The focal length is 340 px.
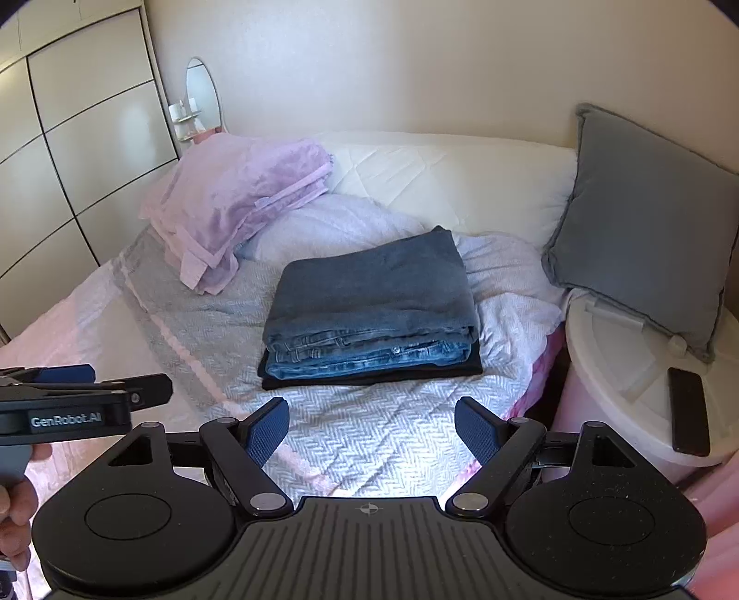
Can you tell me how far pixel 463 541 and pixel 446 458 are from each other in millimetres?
325

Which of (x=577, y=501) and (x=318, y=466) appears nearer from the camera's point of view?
(x=577, y=501)

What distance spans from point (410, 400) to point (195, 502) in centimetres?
34.1

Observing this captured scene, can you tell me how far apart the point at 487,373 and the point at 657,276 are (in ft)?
1.057

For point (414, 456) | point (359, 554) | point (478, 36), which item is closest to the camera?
point (359, 554)

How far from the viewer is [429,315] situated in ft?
1.316

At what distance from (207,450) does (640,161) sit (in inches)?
24.02

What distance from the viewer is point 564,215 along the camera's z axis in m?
0.486

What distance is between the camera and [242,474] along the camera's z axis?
2.54 inches

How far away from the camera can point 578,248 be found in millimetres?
472

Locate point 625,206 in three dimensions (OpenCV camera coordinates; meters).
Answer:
(0.389, -0.176, 0.404)

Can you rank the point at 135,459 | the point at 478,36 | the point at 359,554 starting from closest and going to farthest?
the point at 359,554 < the point at 135,459 < the point at 478,36

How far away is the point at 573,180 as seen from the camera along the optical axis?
1.508 feet

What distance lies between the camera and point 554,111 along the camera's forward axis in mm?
482

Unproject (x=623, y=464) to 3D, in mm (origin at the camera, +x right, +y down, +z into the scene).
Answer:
(61, 36, 62)

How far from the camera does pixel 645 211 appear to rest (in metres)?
0.384

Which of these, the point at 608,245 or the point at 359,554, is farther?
the point at 608,245

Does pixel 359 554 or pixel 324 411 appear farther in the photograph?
pixel 324 411

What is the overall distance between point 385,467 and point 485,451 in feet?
0.862

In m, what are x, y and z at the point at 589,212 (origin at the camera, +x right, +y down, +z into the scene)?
(0.341, -0.172, 0.448)

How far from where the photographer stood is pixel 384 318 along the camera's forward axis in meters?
0.404

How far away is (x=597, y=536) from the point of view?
0.133 ft

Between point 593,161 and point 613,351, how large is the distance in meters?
0.300
